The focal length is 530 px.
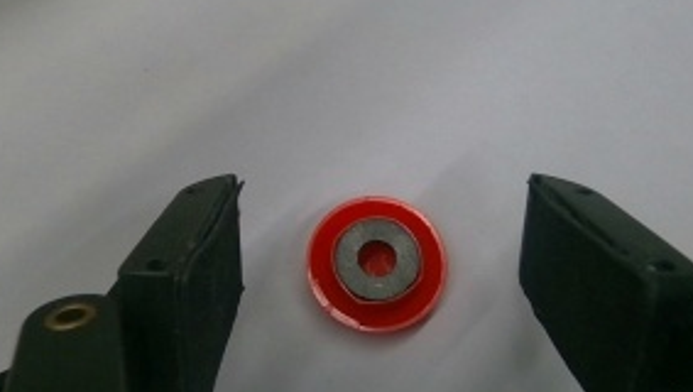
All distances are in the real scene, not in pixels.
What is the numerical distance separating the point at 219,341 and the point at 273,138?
0.060 m

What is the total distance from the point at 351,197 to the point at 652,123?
0.257ft

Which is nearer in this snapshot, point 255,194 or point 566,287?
point 566,287

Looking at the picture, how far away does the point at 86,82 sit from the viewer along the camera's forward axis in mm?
136

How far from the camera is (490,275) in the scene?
0.118m

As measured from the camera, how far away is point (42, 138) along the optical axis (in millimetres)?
129

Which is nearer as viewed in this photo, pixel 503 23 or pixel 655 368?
pixel 655 368

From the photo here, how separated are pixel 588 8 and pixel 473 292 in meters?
0.090

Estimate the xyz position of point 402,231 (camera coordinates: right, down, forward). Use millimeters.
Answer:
(12, 8, 115)

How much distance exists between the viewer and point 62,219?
0.396ft

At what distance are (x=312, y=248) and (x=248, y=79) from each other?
5.1cm

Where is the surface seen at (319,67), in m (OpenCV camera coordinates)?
(-0.007, -0.034, 0.140)

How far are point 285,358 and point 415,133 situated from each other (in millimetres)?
62

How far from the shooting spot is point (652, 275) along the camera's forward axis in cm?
6.6

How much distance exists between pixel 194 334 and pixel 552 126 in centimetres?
10.2

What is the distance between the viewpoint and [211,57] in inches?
5.52

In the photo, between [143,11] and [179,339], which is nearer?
[179,339]

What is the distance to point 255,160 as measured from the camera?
0.128 m

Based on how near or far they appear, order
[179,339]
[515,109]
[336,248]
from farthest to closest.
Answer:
1. [515,109]
2. [336,248]
3. [179,339]

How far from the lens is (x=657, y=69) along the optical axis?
0.142m

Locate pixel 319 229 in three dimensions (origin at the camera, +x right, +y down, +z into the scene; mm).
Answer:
(-6, 7, 115)

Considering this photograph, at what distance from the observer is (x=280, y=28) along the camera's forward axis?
0.475 ft

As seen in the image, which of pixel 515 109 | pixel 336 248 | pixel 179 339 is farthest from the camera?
pixel 515 109
